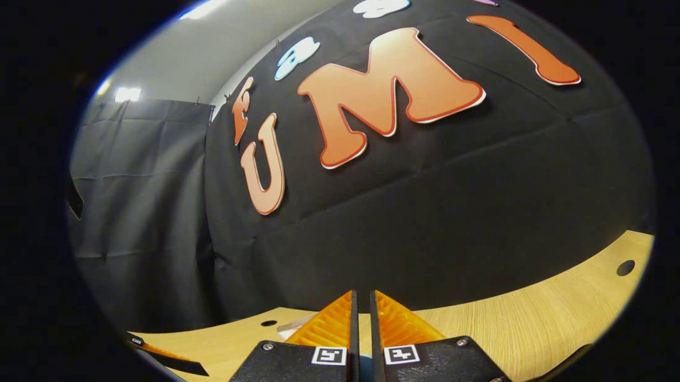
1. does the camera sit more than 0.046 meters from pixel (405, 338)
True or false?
True.
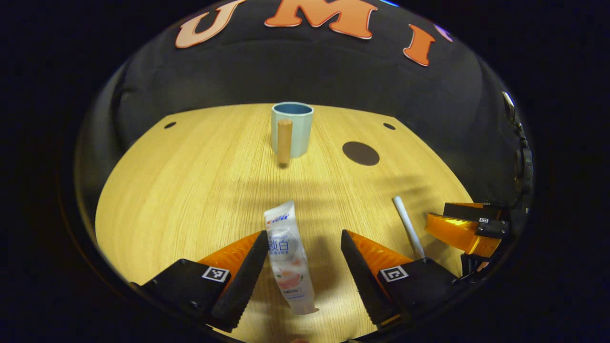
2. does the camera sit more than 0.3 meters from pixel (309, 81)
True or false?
True.
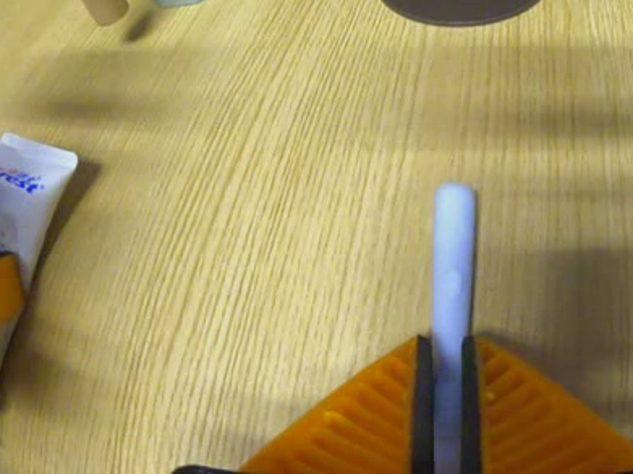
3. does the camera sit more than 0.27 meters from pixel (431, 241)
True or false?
False.
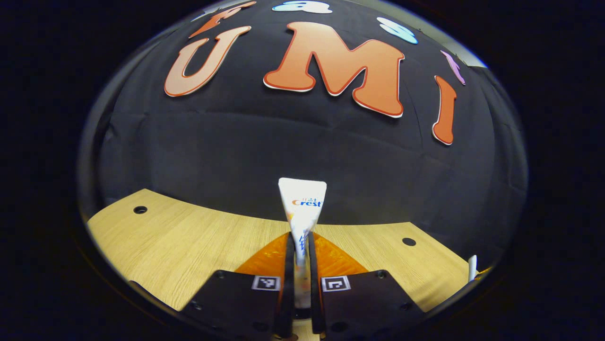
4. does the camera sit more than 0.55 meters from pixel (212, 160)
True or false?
False.
